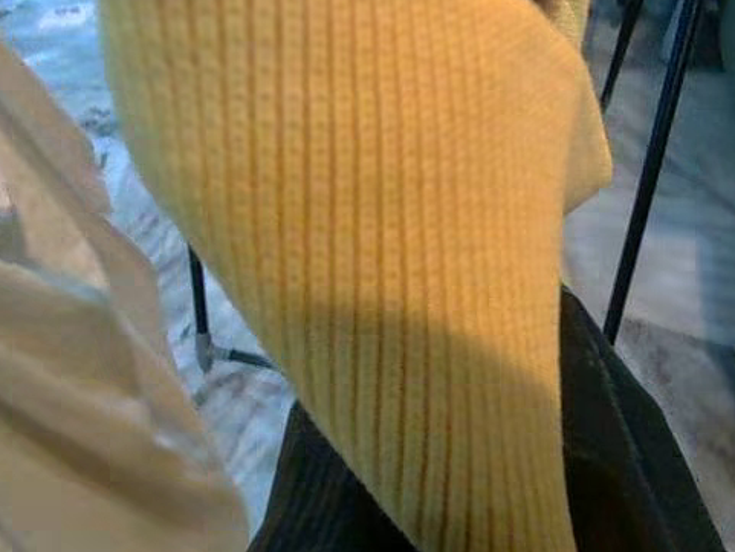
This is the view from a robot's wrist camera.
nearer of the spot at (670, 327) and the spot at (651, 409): The spot at (651, 409).
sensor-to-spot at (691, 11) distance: 56 cm.
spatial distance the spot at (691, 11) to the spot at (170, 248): 87 cm.
